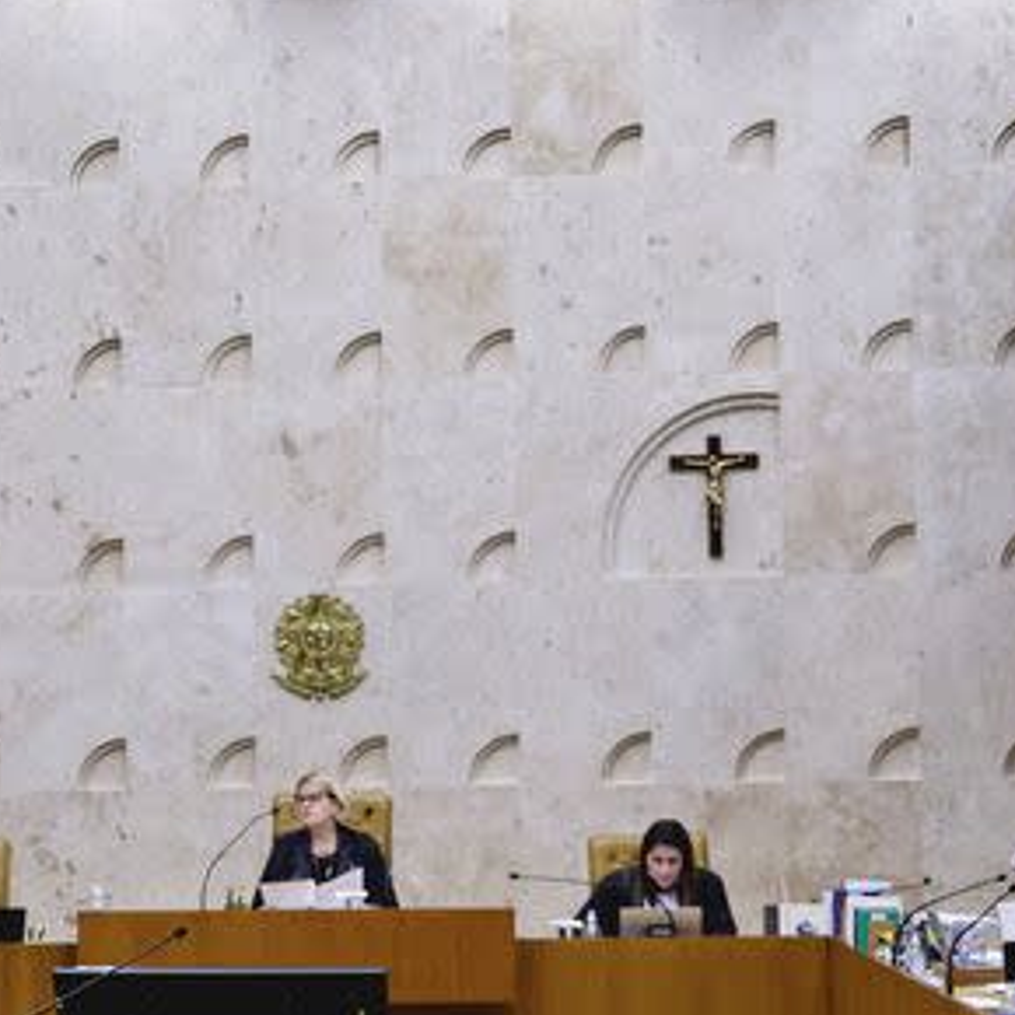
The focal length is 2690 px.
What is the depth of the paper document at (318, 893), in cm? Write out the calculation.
Opposite edges: (257, 902), (365, 888)
Physical size: about 35.0 cm
Size in the image = sqrt((365 - 257)^2 + (902 - 888)^2) = 109 px
Depth = focal length * physical size / size in the image = 2690 * 35.0 / 109 = 863.8 cm
